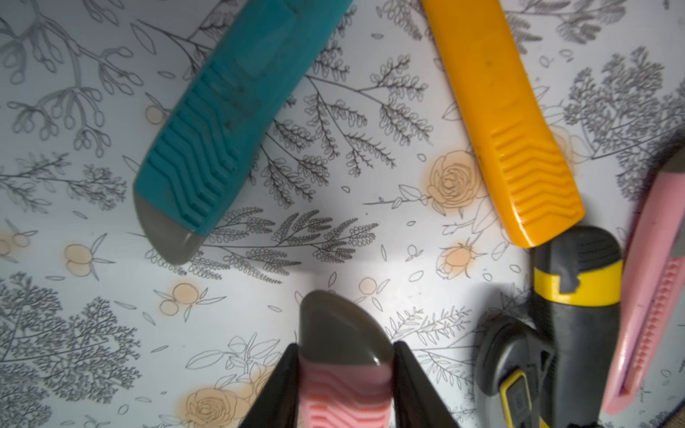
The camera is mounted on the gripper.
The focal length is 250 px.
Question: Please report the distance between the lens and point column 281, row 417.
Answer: 7.1 centimeters or so.

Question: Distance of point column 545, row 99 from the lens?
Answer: It's 11.3 centimeters away.

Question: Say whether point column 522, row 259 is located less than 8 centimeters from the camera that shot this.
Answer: No.

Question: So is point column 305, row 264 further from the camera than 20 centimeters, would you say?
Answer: No.

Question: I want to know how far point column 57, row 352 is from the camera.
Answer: Point column 57, row 352 sits about 12.3 centimeters away.

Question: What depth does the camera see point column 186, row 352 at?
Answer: Roughly 12.9 centimeters.

